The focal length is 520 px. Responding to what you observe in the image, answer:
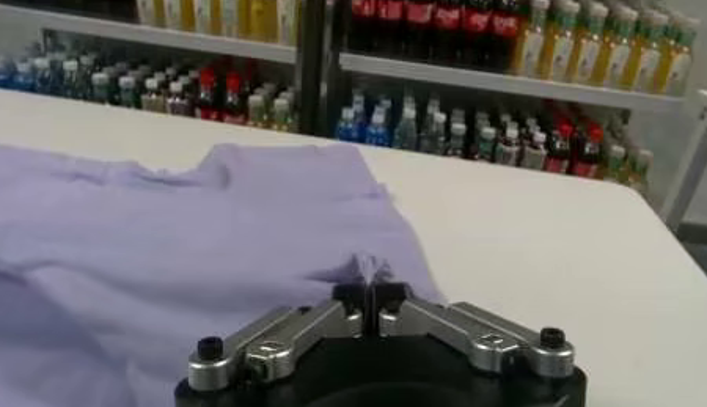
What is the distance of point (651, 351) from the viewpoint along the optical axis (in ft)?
1.100

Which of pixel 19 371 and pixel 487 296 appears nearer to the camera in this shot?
pixel 19 371

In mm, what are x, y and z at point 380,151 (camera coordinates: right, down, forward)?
(32, -58, 589)

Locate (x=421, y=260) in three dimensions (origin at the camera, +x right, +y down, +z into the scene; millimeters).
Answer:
(51, 42, 386)

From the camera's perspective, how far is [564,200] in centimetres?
53.0

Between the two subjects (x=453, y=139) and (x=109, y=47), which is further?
(x=109, y=47)

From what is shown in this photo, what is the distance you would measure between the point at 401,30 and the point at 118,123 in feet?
2.990

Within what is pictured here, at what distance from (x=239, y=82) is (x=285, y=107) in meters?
0.143

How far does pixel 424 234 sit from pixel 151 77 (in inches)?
53.54

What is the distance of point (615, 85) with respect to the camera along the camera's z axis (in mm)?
1308

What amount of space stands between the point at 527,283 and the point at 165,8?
1.275 meters

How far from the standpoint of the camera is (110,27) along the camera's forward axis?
1362mm

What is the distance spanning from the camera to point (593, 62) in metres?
1.288

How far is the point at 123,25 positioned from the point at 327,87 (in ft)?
1.787

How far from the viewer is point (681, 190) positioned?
1192 millimetres

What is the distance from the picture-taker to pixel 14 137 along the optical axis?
1.743ft

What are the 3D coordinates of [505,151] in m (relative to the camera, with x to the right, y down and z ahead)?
(0.407, -0.138, 1.376)

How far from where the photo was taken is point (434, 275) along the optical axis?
39.1 centimetres

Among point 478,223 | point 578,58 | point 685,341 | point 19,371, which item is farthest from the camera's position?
point 578,58

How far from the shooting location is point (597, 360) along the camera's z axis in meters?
0.323

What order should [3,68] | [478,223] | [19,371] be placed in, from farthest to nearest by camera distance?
[3,68] → [478,223] → [19,371]

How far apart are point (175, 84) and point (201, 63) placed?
0.664 feet

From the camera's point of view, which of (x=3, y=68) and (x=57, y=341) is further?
(x=3, y=68)
